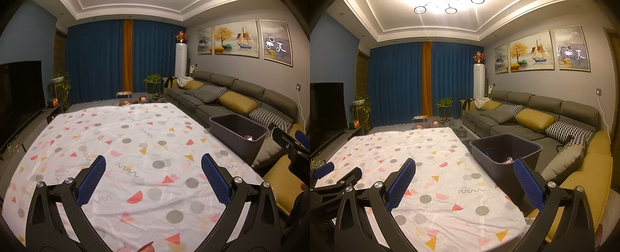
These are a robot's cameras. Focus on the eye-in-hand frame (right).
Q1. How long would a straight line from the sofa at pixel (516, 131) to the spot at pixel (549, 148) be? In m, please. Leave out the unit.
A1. 0.57

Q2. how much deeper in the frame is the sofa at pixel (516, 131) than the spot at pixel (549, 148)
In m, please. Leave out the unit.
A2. 0.53

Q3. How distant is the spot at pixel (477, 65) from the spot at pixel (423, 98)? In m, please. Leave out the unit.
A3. 1.84

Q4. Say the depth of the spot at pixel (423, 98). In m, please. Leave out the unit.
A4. 3.21

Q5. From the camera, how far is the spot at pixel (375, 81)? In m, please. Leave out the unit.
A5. 2.54

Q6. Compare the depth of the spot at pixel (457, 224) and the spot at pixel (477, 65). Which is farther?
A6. spot at pixel (477, 65)

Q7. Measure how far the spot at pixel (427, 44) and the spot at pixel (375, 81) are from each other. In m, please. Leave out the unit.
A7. 1.88

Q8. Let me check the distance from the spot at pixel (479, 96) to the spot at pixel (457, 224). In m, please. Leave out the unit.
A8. 3.46

